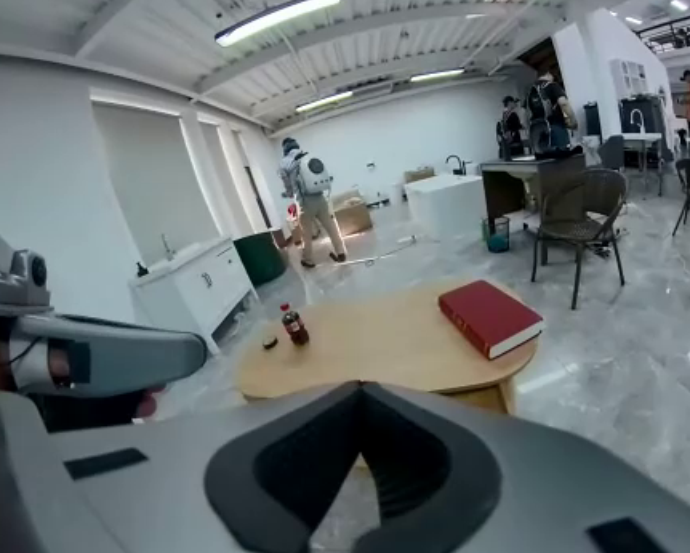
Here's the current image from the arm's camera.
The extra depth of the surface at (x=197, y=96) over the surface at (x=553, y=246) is 96 cm.
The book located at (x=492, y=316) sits 57 cm from the camera.
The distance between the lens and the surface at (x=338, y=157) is 510 cm.
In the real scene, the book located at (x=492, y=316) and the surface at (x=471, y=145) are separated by 566 cm, point to point.
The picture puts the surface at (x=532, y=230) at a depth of 201 cm.
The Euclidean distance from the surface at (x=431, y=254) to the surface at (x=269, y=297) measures 178 cm.
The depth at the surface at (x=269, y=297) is 264 cm.
